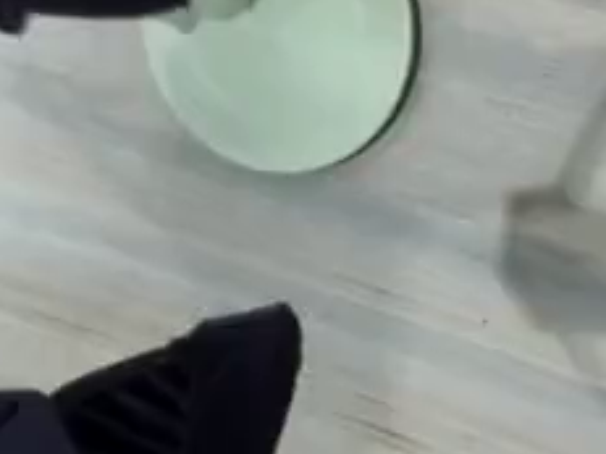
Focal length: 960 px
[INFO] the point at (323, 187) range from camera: 41.2 centimeters
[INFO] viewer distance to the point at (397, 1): 37.9 centimeters
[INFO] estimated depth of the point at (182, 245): 44.4 centimeters
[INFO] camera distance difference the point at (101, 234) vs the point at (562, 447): 6.8 centimeters
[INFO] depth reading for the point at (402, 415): 41.8 centimeters
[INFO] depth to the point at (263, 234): 42.7 centimeters
